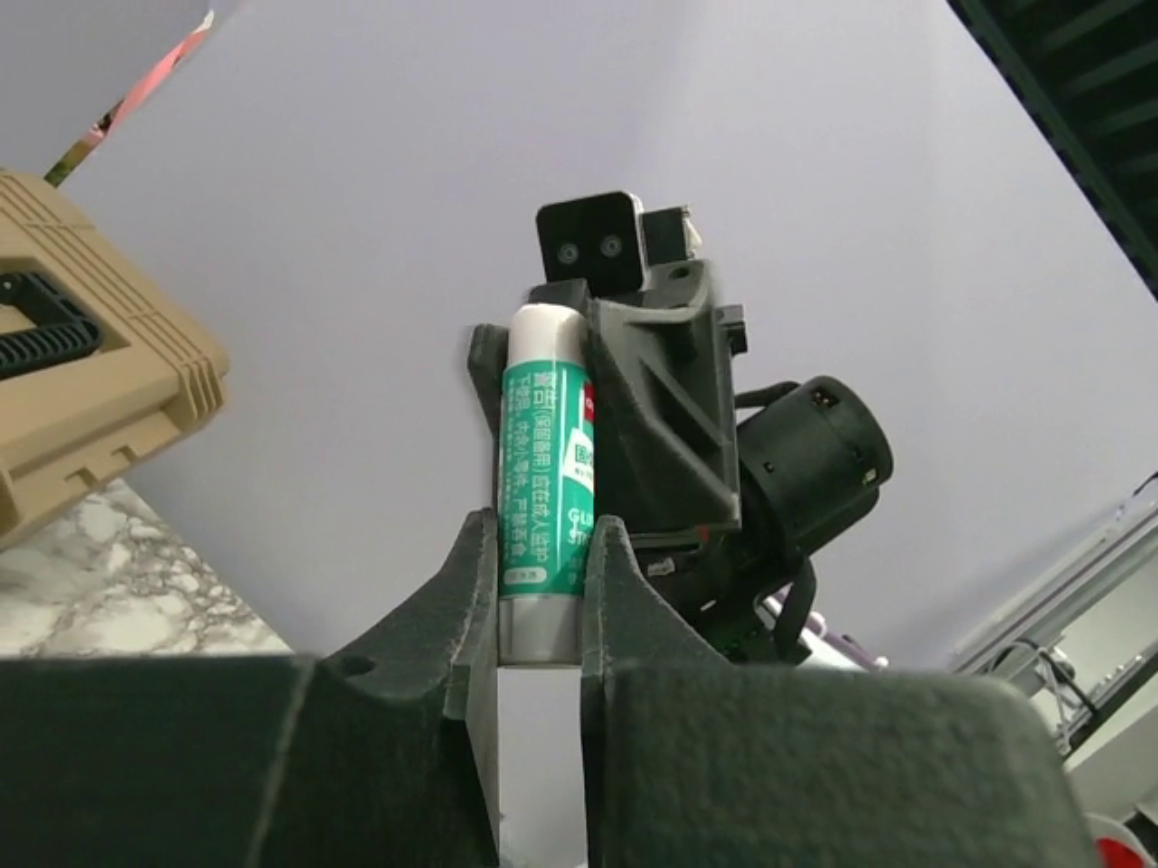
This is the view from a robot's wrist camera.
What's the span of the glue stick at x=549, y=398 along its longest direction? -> 7.2 centimeters
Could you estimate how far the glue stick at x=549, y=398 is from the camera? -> 14.0 centimeters
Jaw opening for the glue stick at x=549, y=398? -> 1.8 centimeters
